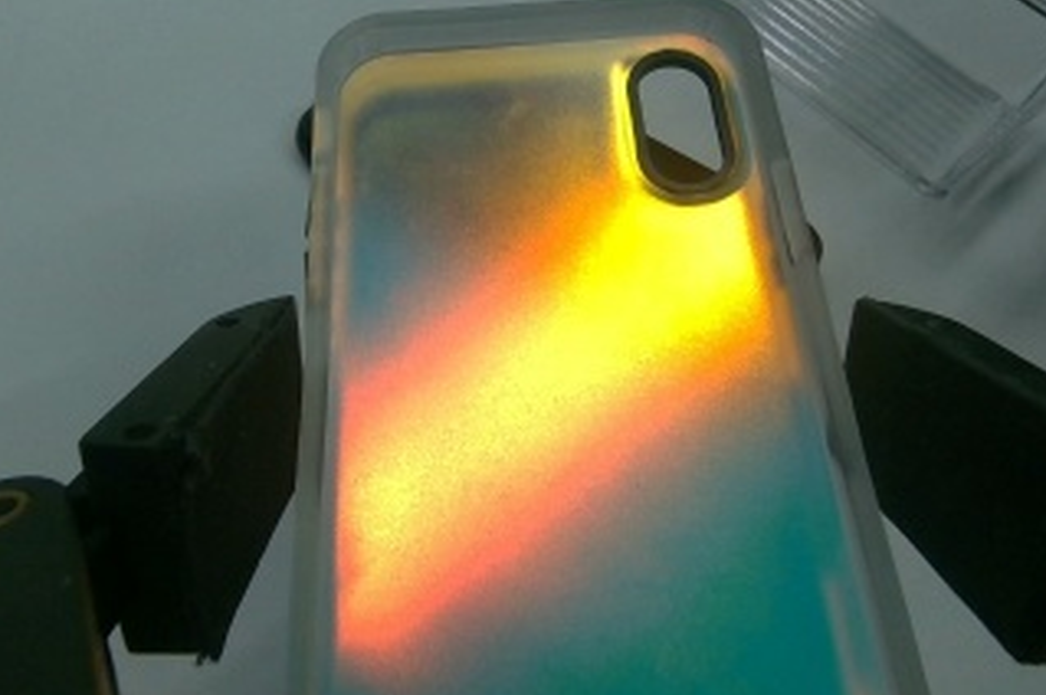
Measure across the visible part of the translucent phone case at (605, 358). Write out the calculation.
Physical size ≈ 6.3 cm
Opposite edges: (306, 358), (837, 358)
Size in the image = 837 - 306 = 531 px
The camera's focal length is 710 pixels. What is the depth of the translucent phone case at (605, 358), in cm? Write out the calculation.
Distance = focal length × physical size / size in the image = 710 × 6.3 / 531 = 8.4 cm
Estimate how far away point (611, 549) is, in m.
0.076
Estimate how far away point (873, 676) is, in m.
0.071
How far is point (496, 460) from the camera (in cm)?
7.9
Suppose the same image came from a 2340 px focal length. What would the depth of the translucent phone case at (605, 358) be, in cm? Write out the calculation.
Distance = focal length × physical size / size in the image = 2340 × 6.3 / 531 = 27.8 cm
